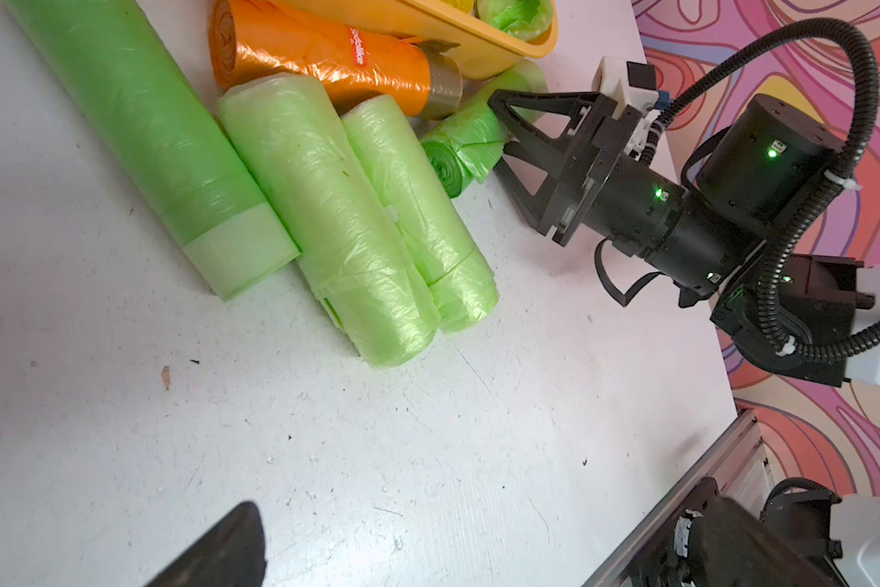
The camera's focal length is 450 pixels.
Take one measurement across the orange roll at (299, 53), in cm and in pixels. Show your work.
True size: about 14.9 cm
Edges: (208, 35), (462, 86)
Size in the image = sqrt((462 - 208)^2 + (86 - 35)^2) = 259 px
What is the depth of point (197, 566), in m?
0.08
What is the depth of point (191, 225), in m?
0.18
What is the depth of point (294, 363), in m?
0.23
